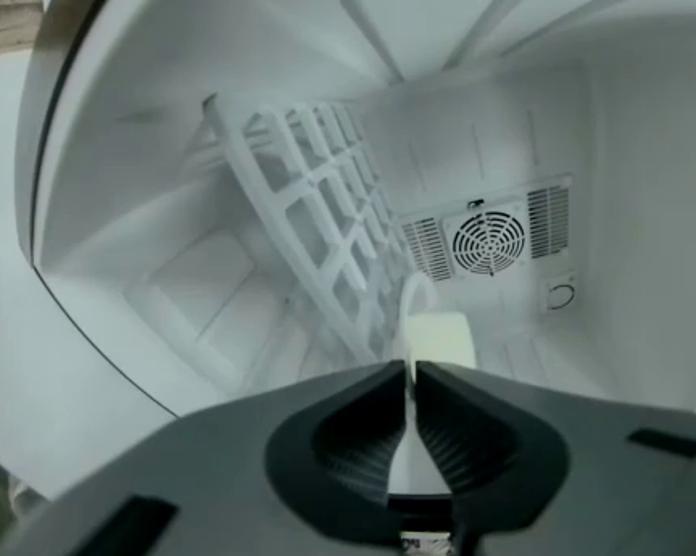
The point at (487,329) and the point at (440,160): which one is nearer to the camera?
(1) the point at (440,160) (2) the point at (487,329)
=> 1
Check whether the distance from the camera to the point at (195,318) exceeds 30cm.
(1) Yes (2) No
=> 2
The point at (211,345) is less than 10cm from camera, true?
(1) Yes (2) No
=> 2
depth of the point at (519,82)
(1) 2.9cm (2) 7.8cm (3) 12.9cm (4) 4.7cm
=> 3
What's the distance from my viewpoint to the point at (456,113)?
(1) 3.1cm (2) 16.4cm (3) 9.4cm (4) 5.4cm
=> 2
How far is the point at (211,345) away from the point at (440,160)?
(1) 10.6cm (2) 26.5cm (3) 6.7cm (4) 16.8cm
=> 2
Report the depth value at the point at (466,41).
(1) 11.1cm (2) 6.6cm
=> 2
